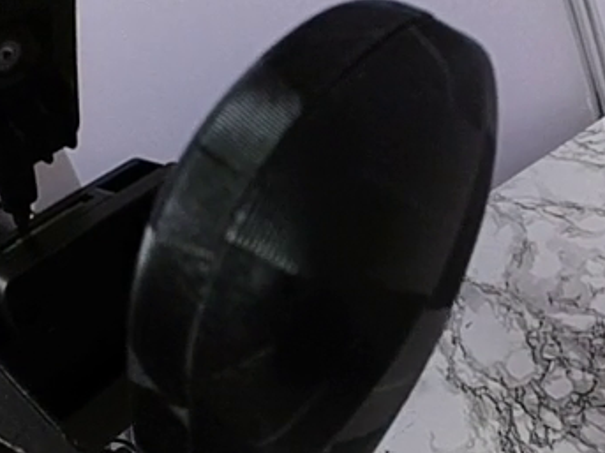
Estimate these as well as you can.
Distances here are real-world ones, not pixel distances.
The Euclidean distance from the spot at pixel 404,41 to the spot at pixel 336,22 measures 7 mm.
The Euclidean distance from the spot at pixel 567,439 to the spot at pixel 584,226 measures 255 mm.
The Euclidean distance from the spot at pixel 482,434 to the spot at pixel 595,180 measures 341 mm.
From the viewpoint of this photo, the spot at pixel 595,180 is 623 mm away.
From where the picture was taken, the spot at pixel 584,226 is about 571 mm away.
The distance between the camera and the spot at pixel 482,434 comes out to 434 mm.
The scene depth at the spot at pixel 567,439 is 391 mm.
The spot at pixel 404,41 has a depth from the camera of 61 mm.
